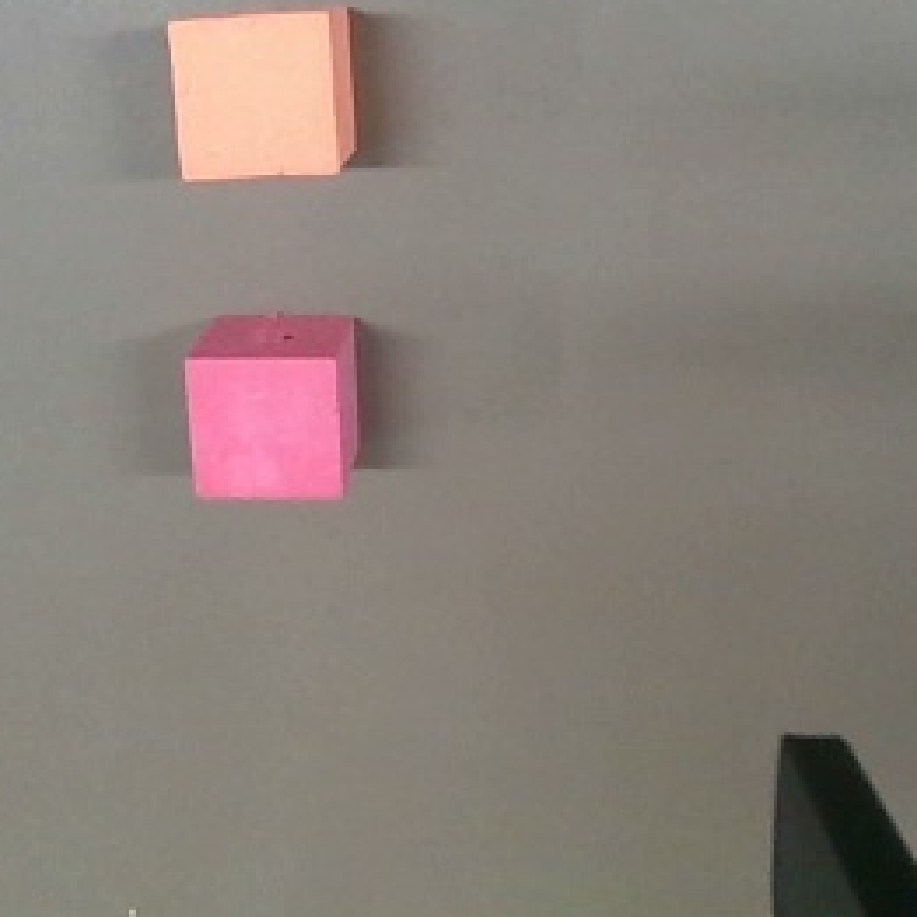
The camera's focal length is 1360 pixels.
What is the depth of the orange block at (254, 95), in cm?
49.7
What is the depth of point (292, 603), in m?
0.62
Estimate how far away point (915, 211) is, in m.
0.56
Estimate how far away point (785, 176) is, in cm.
56.3
